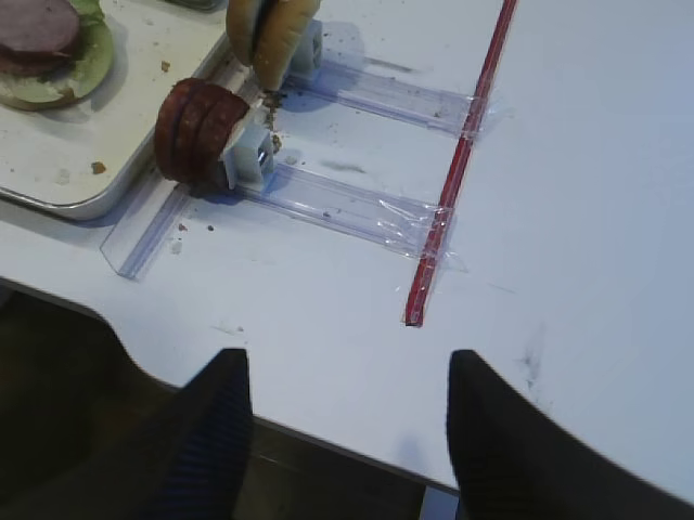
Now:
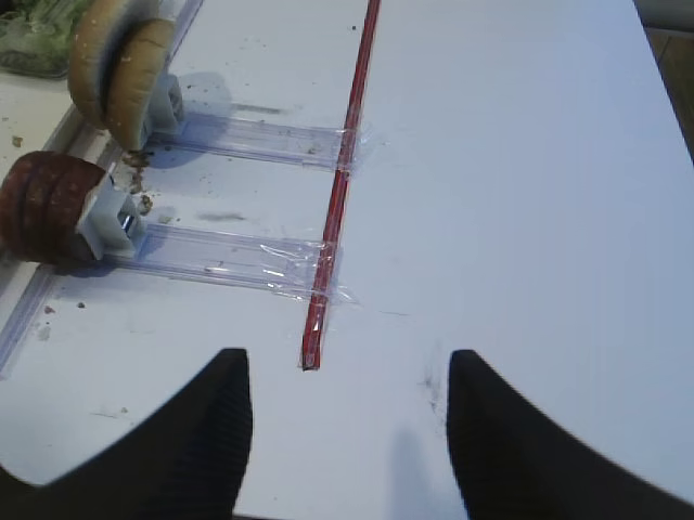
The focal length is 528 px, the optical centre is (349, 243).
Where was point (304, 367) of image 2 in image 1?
[407, 323]
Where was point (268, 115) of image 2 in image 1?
[399, 73]
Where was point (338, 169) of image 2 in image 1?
[463, 136]
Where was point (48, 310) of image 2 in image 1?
[181, 227]
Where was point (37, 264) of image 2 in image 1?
[176, 184]
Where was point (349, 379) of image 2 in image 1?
[449, 343]
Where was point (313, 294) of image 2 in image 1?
[424, 255]
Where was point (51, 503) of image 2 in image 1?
on the gripper
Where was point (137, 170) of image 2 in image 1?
[270, 110]
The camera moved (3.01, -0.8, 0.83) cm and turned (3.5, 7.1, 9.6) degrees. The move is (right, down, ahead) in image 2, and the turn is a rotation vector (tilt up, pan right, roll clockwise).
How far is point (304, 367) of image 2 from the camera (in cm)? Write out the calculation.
In image 1: (407, 323)
Lens distortion: small
With the camera's turn undone = (407, 323) rotated by (-3.5, -7.1, -9.6) degrees = (357, 350)
Parallax in x = 357 - 304 = 53 px
Pixels from centre = 357 - 349 = 8 px
Depth = (focal length · move right - pixels from centre · move ahead) / parallax = (528 · 3.01 - 8 · 0.83) / 53 = (1589.28 - 6.64) / 53 = 1582.64 / 53 = 29.9 cm
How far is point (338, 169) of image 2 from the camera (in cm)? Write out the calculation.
In image 1: (463, 136)
Lens distortion: small
With the camera's turn undone = (463, 136) rotated by (-3.5, -7.1, -9.6) degrees = (379, 159)
Parallax in x = 379 - 338 = 41 px
Pixels from centre = 379 - 349 = 30 px
Depth = (focal length · move right - pixels from centre · move ahead) / parallax = (528 · 3.01 - 30 · 0.83) / 41 = (1589.28 - 24.9) / 41 = 1564.38 / 41 = 38.2 cm
